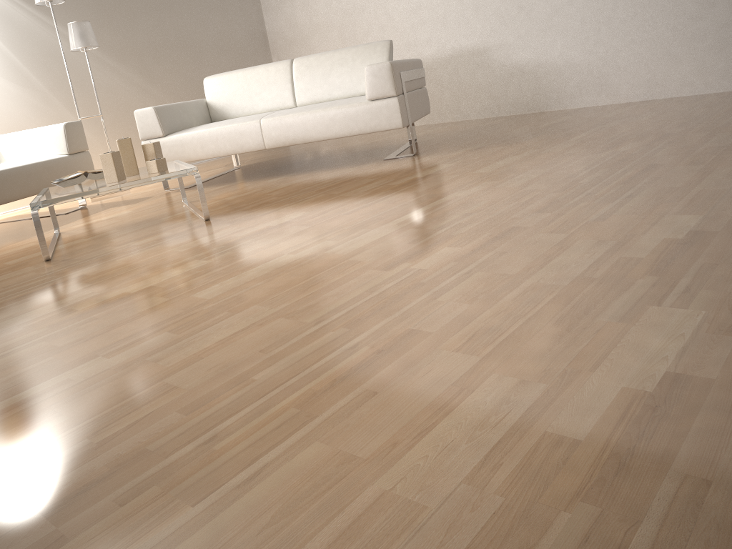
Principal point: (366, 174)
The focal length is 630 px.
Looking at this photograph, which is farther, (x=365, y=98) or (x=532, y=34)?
(x=532, y=34)

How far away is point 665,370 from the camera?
93cm

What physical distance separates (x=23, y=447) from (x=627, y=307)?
1089 millimetres

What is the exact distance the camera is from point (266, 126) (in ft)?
12.6

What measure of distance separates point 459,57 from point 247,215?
3.04 meters

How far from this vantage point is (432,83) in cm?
553

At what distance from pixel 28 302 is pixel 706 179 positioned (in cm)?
219

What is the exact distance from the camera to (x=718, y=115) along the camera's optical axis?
3.17 m

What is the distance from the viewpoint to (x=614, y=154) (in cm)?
266

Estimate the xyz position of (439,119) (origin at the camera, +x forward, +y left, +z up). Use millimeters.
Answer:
(5574, -652, 486)

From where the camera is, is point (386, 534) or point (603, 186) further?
point (603, 186)

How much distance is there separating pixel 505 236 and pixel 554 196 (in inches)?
17.8

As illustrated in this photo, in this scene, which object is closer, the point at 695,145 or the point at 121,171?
the point at 695,145

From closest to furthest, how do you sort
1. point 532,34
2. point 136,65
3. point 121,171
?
point 121,171
point 532,34
point 136,65

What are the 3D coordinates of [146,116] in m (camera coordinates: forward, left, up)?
(4.05, 1.42, 0.38)

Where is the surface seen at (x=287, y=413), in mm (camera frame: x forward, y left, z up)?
(1007, 126, -385)

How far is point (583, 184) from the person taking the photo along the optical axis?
2204 millimetres

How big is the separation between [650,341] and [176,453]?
0.77m

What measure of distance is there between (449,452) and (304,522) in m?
0.21

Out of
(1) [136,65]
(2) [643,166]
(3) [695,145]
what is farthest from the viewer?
(1) [136,65]

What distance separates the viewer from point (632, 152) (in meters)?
2.62

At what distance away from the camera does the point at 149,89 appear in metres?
5.74

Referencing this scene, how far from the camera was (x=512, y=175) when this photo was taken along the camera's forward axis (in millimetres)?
2605
